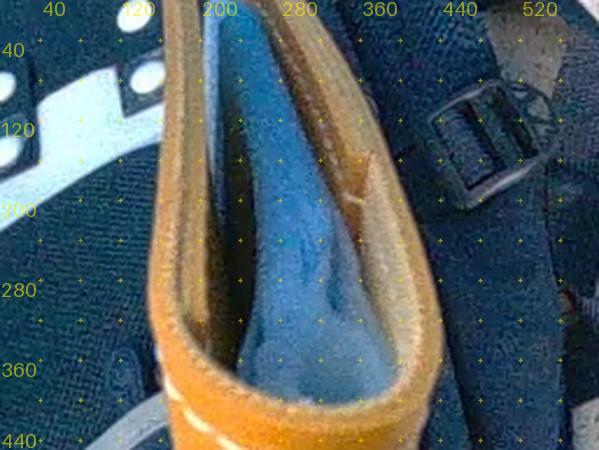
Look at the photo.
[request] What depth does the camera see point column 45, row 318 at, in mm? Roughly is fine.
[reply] 273 mm
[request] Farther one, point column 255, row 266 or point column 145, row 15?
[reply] point column 145, row 15
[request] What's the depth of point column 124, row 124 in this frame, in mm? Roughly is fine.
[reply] 309 mm
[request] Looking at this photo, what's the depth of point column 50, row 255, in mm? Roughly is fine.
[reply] 283 mm
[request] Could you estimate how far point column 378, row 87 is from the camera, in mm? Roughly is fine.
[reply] 288 mm
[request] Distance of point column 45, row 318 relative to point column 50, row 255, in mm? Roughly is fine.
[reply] 21 mm
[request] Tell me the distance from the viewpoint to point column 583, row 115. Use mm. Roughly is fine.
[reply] 297 mm
